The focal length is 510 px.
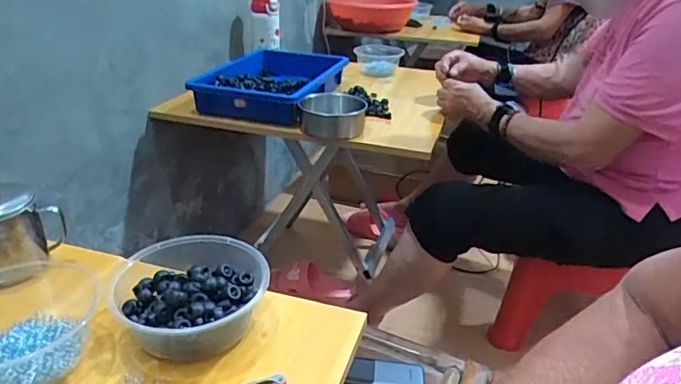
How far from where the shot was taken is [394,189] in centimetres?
163.4

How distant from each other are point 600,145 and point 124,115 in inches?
34.06

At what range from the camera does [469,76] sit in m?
1.13

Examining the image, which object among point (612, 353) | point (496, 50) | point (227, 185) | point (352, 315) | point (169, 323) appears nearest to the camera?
point (612, 353)

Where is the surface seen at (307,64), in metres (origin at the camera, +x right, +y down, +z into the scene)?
(-0.082, -0.317, 1.274)

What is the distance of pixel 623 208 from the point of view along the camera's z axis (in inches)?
36.44

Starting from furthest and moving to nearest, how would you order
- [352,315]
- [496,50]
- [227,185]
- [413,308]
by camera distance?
[496,50] > [227,185] > [413,308] > [352,315]

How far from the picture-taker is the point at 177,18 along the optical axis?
40.46 inches

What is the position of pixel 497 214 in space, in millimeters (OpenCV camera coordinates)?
(298, 42, 973)

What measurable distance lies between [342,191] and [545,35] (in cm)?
104.6

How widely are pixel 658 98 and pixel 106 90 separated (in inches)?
36.78

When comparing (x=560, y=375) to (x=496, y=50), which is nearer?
(x=560, y=375)

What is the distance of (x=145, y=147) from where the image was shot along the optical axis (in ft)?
3.46

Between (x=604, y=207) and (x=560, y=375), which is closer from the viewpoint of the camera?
(x=560, y=375)

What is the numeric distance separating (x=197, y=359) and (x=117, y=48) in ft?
2.17

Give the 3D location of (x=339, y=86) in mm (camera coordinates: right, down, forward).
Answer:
(-2, -235, 1139)

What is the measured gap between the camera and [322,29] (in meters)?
1.67

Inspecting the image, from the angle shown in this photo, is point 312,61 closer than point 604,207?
No

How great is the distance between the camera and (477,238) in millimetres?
994

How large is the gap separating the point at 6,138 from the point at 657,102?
1.02 m

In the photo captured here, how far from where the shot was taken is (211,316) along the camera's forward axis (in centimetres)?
44.0

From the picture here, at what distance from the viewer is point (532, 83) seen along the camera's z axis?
1.16 metres

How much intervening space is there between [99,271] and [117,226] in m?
0.45
